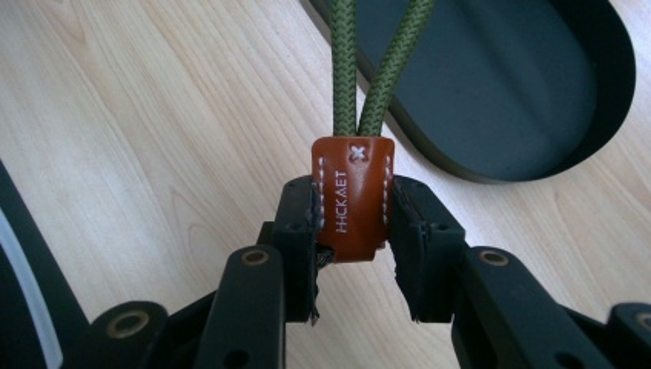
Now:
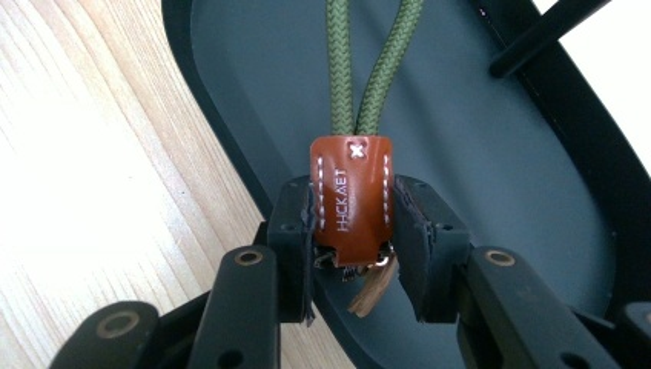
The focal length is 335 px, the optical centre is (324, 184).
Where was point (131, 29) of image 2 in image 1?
out of view
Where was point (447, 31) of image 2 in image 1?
out of view
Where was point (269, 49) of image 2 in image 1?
out of view
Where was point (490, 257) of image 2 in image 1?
on the gripper
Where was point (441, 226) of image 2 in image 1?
on the gripper
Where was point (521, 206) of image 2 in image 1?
[528, 51]
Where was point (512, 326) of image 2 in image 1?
on the gripper
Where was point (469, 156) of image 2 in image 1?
[489, 19]
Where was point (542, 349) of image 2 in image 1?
on the gripper
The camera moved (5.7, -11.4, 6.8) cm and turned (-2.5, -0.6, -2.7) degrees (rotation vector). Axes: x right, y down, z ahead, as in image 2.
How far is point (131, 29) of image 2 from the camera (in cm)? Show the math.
Match in image 1: out of view, so can't triangulate
Estimated depth ≈ 18.8 cm
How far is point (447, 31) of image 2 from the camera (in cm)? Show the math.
Match in image 1: out of view, so can't triangulate
Estimated depth ≈ 18.0 cm
